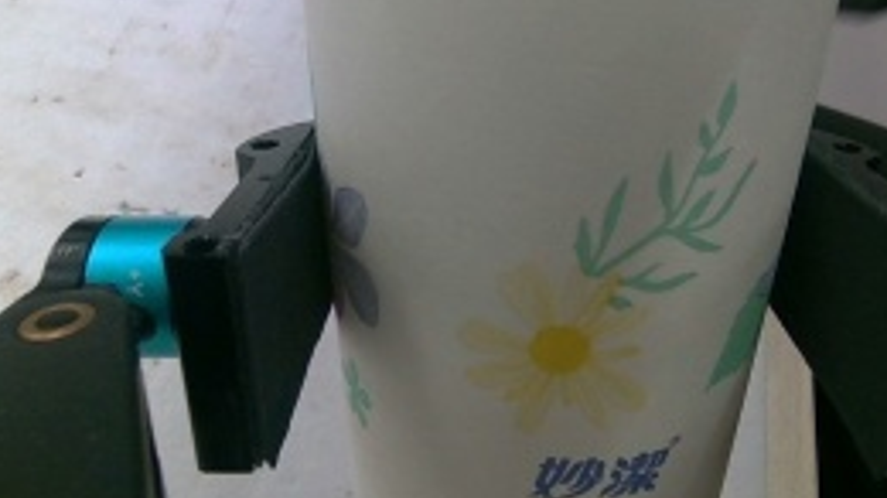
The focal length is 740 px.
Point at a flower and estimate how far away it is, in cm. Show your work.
Position in the image: (547, 363)
Edges: (473, 350), (633, 343)
Span in pixels = √((633 - 473)² + (350 - 343)²) = 160 px
True span ≈ 1.7 cm
Depth = focal length · true span / span in pixels = 740 · 1.7 / 160 = 7.9 cm
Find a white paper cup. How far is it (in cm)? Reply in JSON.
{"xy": [568, 5], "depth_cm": 6.4}
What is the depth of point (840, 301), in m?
0.09
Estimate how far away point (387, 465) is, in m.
0.09
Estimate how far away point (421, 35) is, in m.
0.07
